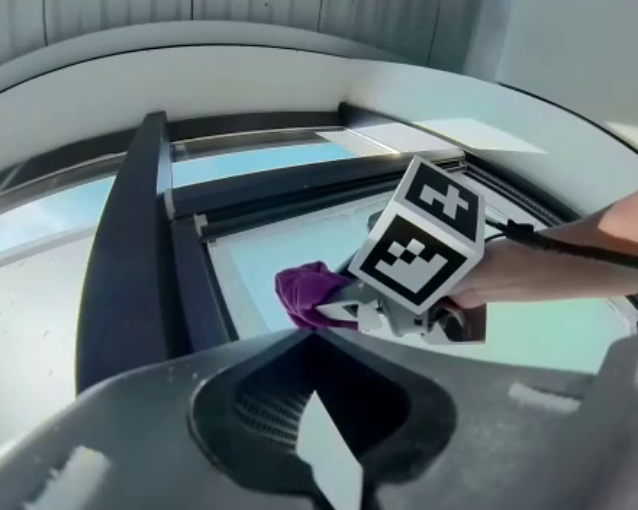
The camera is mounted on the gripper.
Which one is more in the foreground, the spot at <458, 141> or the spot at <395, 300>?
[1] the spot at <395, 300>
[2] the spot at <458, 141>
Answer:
[1]
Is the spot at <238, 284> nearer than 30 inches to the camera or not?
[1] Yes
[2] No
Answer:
[1]
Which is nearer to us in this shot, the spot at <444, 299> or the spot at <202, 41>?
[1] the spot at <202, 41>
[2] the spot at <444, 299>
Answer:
[2]
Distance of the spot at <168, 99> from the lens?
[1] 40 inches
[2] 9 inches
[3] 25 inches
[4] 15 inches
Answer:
[3]
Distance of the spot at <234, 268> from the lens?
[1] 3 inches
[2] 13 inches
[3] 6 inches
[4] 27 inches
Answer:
[2]
